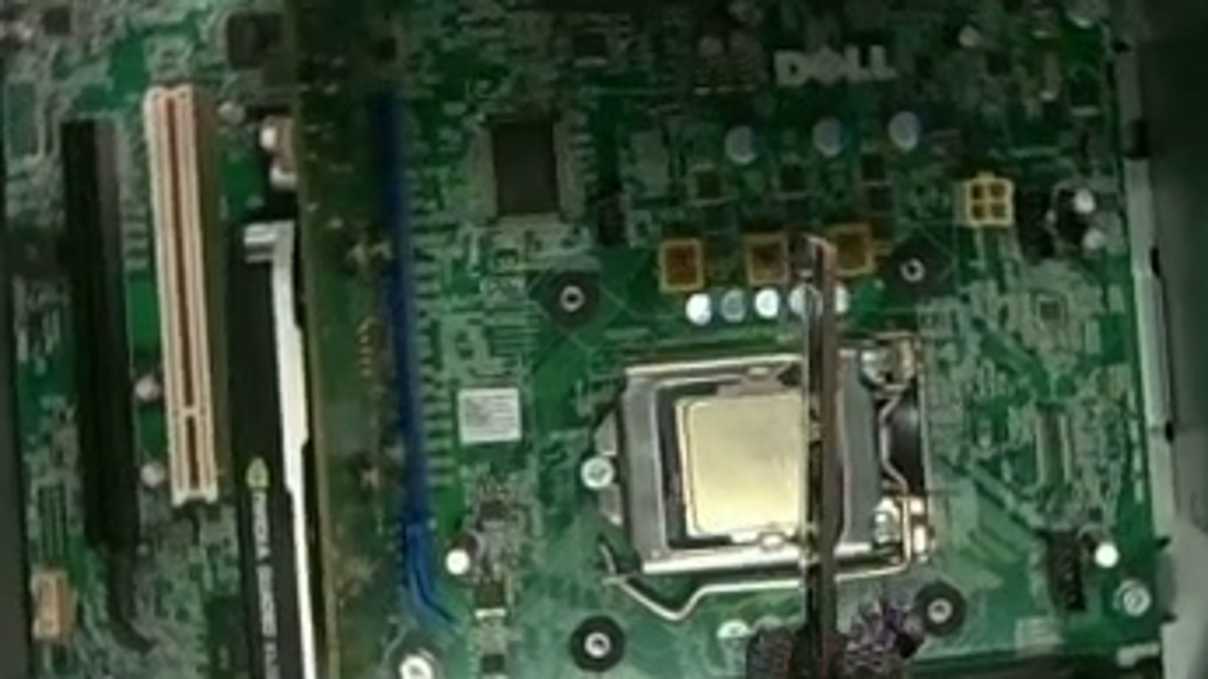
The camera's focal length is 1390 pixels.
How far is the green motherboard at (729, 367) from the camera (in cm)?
30.2
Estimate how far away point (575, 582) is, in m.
0.301
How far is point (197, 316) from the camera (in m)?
0.286
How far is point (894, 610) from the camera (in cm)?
30.5
